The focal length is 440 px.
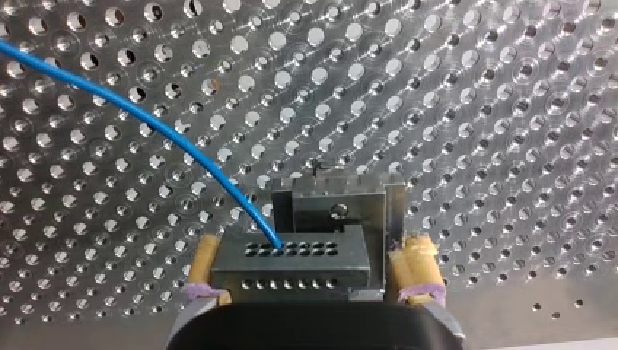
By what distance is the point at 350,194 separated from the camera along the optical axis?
0.12 metres

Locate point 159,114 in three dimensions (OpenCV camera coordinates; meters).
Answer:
(-0.084, -0.040, 0.243)

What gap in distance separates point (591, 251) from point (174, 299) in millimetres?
279

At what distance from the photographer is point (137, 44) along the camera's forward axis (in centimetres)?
22.6

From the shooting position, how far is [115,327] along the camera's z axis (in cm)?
31.4

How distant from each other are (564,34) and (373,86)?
0.327 ft

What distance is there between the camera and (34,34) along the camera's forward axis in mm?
224

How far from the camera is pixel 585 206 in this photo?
0.890 feet

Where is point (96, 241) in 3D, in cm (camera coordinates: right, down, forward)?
(-13.7, 3.4, 28.1)

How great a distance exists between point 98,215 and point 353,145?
0.16m

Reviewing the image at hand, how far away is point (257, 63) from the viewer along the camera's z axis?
0.758ft

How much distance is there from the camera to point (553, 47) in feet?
0.75

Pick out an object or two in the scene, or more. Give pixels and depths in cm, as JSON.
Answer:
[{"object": "table", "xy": [472, 110], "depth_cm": 24.3}, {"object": "connector", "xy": [292, 261], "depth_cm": 11.2}, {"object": "holder", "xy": [338, 199], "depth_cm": 12.3}]

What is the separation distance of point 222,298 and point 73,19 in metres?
0.18

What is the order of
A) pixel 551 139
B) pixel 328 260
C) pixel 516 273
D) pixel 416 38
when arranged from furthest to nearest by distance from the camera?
pixel 516 273 > pixel 551 139 > pixel 416 38 > pixel 328 260

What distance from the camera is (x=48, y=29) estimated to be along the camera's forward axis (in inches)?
8.76

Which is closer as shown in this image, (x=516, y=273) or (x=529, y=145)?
(x=529, y=145)

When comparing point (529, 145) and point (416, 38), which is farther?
point (529, 145)
